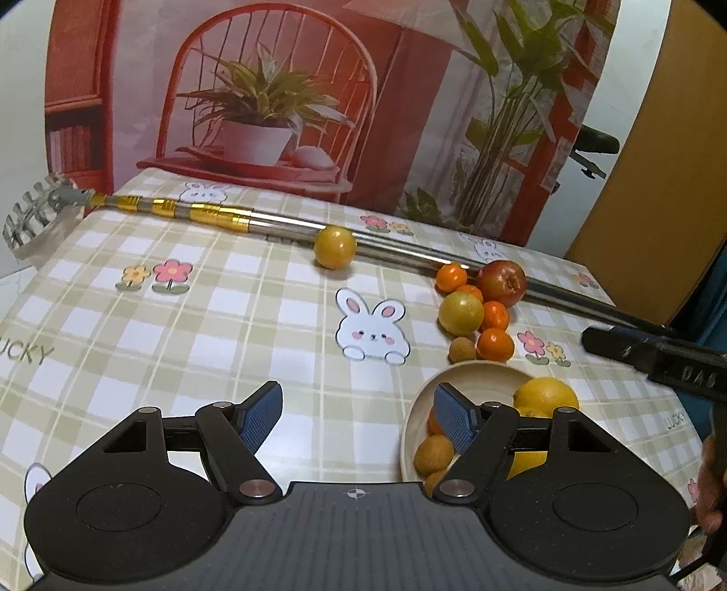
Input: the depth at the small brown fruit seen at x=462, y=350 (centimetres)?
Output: 30.2
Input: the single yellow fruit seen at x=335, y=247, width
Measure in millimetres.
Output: 45
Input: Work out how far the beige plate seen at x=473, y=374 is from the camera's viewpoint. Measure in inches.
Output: 11.0
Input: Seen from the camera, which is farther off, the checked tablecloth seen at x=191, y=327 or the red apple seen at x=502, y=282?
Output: red apple
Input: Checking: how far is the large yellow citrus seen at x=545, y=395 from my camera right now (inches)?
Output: 9.3
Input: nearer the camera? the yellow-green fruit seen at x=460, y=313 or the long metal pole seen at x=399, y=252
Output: yellow-green fruit
